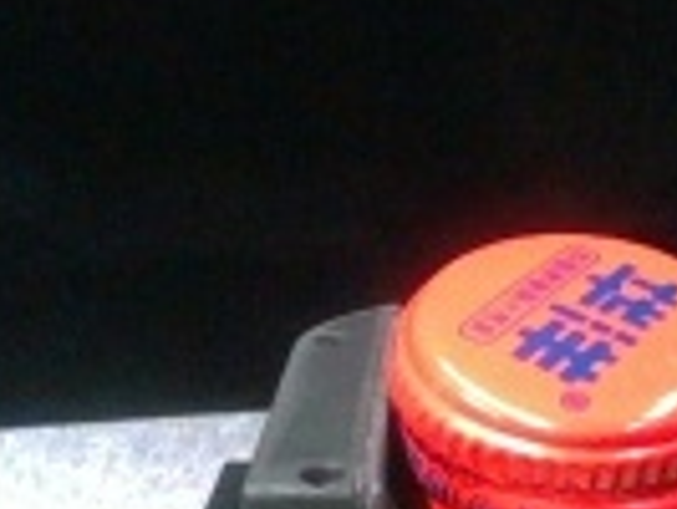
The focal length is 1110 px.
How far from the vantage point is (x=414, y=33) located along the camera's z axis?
1088 mm

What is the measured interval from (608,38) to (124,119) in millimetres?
487

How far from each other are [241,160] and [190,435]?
0.438m

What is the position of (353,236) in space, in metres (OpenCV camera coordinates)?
(0.020, -0.017, 1.217)

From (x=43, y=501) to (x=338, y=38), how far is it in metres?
0.671

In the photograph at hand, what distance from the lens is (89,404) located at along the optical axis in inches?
53.47

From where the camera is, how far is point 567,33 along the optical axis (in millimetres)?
1082

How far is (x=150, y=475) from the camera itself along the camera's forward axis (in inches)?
54.23

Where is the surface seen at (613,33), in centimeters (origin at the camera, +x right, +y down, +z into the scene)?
(26.9, -21.4, 108.0)

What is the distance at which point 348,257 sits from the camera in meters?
1.231

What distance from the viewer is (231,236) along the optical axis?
122.2 cm

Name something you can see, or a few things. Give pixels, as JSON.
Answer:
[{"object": "cap", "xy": [577, 404]}]

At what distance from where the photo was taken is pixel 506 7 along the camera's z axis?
3.516 ft

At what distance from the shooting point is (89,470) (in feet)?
4.577
